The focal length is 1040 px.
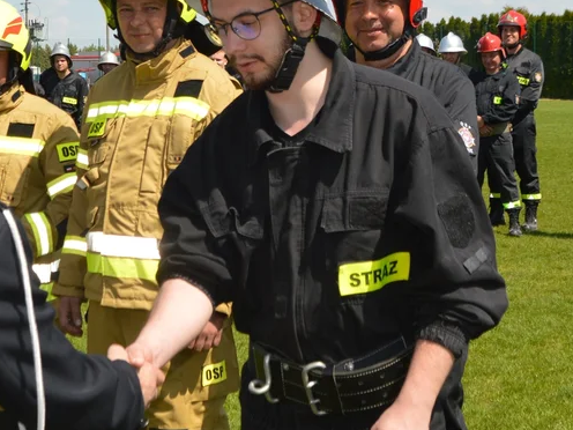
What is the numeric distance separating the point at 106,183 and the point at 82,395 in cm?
235

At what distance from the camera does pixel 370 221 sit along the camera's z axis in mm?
2733

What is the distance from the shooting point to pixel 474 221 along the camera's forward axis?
9.21 feet

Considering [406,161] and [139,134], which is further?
[139,134]

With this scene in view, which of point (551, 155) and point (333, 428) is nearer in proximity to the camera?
point (333, 428)

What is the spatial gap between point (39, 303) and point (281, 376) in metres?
0.98

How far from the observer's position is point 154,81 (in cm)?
451

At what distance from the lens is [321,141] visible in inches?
109

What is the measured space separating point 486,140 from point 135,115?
386 inches

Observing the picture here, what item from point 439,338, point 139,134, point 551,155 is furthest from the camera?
point 551,155

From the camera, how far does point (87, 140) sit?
182 inches

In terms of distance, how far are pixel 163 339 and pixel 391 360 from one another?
61 cm

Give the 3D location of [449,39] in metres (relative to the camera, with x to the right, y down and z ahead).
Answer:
(2.44, -2.63, 15.94)

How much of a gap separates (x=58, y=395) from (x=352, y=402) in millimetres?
954

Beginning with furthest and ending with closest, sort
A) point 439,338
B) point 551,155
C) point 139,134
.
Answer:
point 551,155 → point 139,134 → point 439,338

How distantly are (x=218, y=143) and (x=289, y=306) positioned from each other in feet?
1.74

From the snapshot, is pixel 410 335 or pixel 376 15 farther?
pixel 376 15

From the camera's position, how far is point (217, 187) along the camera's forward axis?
296cm

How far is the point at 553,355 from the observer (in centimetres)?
833

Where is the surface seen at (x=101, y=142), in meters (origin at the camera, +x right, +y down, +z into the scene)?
(-0.81, -0.31, 4.50)

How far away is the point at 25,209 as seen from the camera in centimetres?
496

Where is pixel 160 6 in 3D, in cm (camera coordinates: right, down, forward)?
(-55, -91, 450)

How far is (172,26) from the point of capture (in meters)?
4.51
